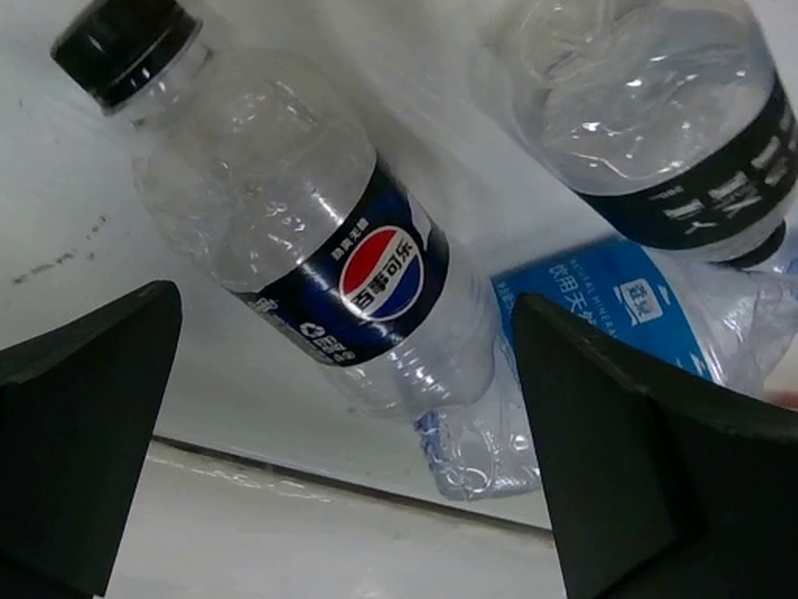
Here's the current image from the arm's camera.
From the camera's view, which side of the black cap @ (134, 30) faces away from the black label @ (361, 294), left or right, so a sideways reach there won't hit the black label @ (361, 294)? Left.
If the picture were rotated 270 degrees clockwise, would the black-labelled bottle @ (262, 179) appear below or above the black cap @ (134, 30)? Above.
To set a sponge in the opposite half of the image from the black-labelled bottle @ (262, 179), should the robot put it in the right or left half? Right.
